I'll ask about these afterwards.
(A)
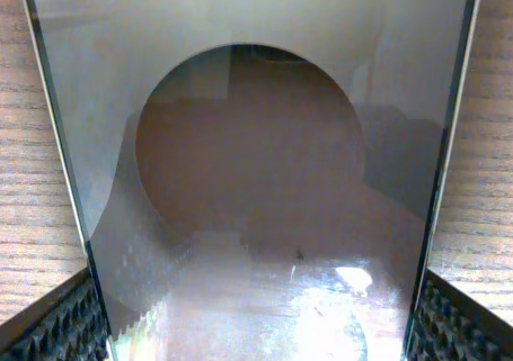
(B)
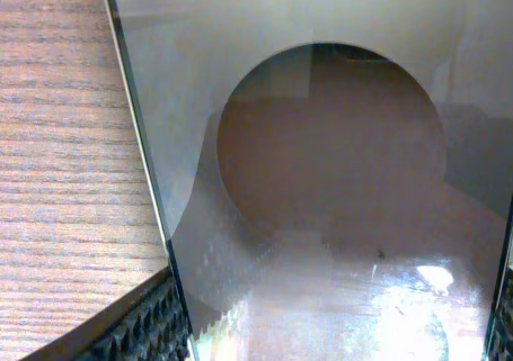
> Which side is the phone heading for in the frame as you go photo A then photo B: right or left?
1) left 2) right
2)
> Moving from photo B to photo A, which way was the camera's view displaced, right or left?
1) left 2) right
2)
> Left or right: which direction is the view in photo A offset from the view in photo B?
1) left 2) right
2)
